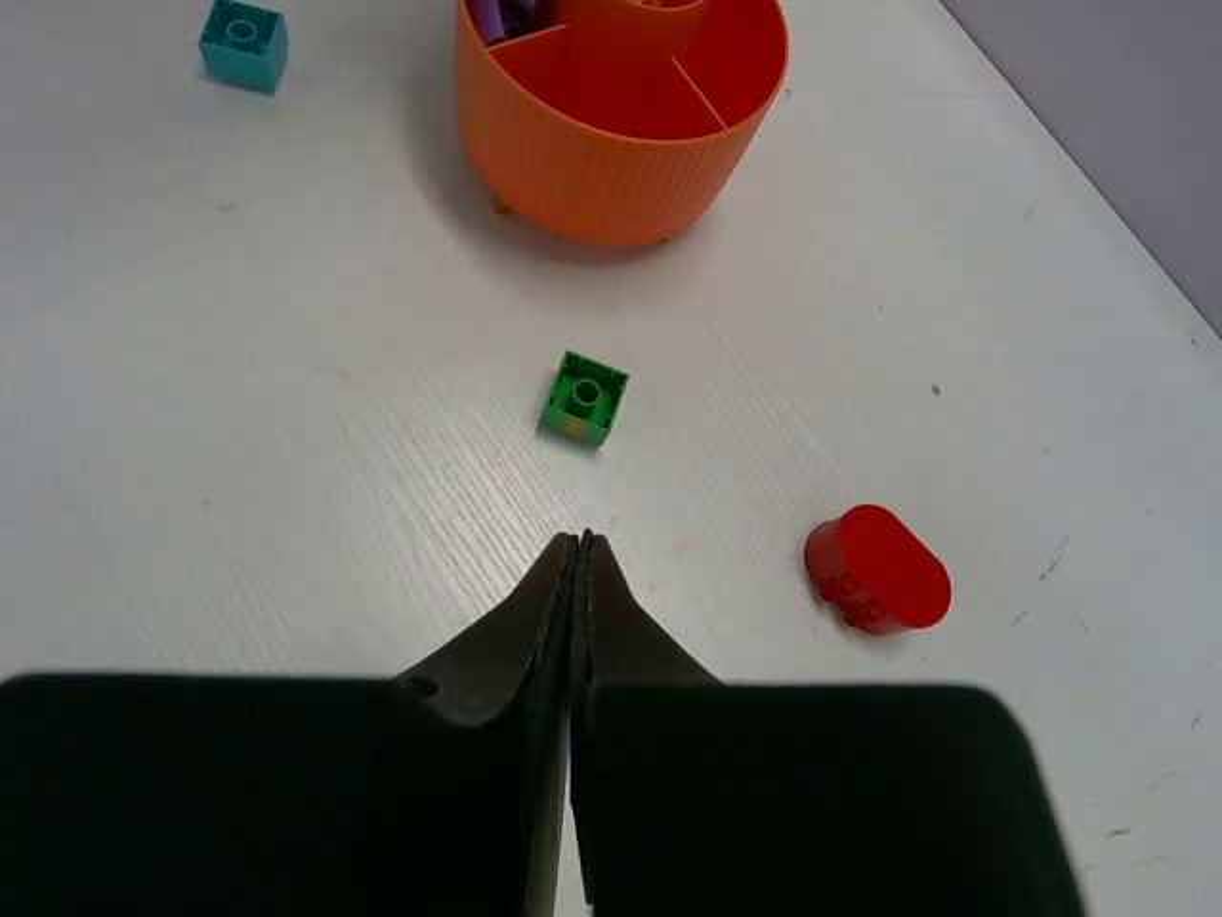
Operator: Suppose the picture is spun 180°: on which side of the green lego seen at x=587, y=390 does the red rounded lego seen at x=871, y=568 land, left or right?
Robot: left
Operator: Would moving the red rounded lego seen at x=871, y=568 a bit to the left, as the camera sees it, bring it sideways closer to the green lego seen at x=587, y=390?
Robot: yes
